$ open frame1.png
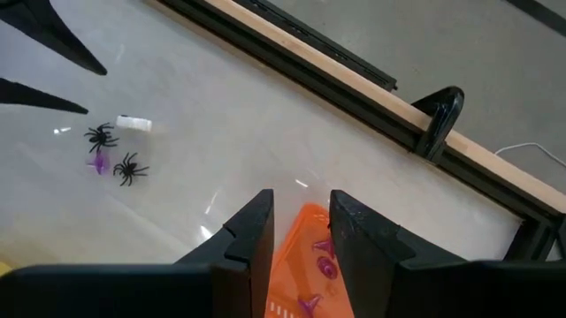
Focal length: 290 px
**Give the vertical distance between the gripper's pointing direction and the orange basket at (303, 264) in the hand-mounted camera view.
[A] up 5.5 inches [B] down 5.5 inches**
[B]

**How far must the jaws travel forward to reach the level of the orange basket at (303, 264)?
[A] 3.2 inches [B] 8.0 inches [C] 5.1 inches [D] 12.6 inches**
[C]

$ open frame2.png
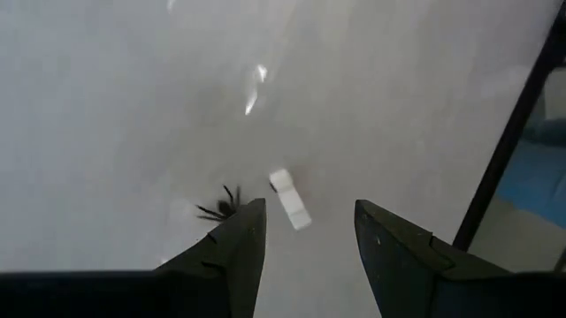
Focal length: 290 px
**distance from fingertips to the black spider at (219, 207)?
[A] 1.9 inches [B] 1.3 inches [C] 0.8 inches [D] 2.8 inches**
[D]

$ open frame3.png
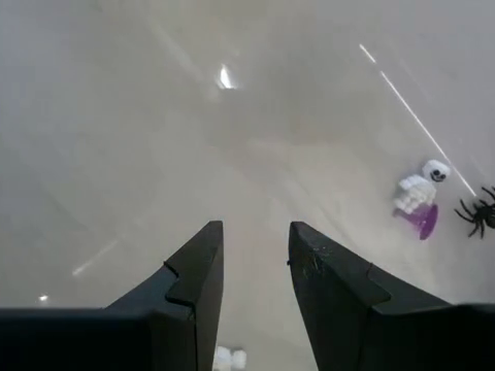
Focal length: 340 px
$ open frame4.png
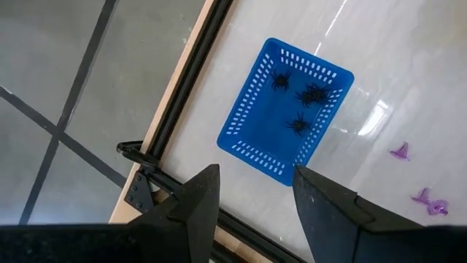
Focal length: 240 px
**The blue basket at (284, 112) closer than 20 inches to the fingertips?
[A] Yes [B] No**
[A]

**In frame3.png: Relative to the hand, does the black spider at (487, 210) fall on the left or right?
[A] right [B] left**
[A]

